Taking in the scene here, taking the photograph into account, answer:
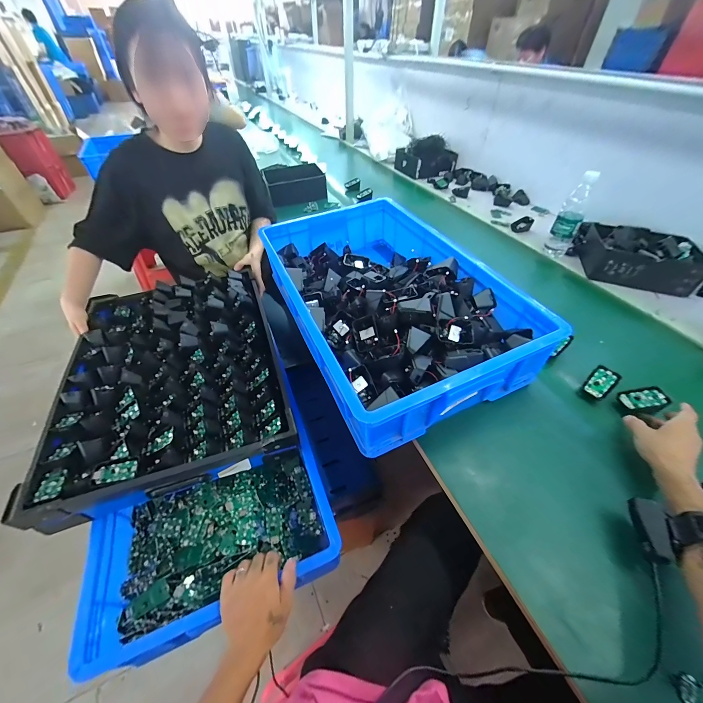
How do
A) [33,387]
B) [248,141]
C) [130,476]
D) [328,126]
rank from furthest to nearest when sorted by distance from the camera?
[328,126]
[248,141]
[33,387]
[130,476]

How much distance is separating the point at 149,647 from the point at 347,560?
73.0 cm

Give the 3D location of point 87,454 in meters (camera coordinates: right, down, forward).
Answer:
(-0.479, 0.186, 0.552)

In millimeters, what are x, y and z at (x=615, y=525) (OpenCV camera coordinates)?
(385, 253, 444)

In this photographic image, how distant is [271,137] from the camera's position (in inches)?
74.55

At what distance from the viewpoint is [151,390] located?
70.6 cm

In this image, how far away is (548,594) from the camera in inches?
15.73

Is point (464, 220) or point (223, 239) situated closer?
point (223, 239)

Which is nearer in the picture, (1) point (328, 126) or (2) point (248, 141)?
(2) point (248, 141)

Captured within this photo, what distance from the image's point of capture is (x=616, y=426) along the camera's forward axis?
1.793 feet

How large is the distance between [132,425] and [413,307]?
1.936 feet

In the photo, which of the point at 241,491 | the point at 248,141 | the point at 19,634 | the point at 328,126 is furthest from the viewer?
the point at 328,126

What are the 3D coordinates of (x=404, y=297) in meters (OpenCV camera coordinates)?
(0.112, -0.114, 0.645)

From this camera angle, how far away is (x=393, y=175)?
1.595 metres

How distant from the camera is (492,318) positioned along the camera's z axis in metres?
0.591

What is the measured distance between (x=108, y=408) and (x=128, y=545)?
0.881ft

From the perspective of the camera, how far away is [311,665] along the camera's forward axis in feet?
1.515

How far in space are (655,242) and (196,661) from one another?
5.651 feet

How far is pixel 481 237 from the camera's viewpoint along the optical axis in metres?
1.220

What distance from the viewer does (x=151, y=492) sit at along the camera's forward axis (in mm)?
538

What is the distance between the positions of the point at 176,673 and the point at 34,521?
0.705 meters

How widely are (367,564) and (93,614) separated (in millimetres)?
793

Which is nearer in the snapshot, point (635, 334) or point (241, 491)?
point (241, 491)
